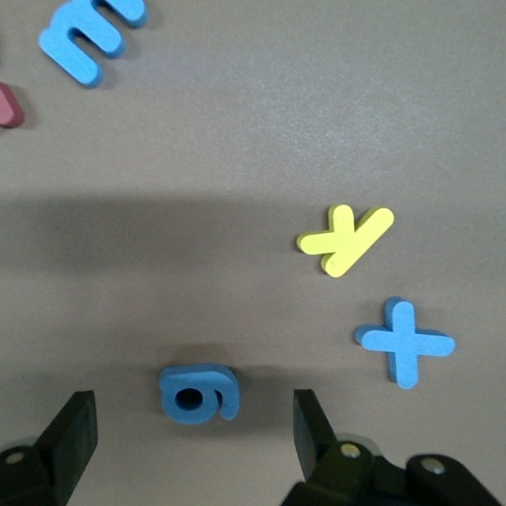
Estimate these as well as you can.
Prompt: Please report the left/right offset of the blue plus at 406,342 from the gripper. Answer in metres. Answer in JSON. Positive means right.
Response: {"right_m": 0.085}

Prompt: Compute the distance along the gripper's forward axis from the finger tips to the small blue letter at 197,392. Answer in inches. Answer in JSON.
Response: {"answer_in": 0.5}

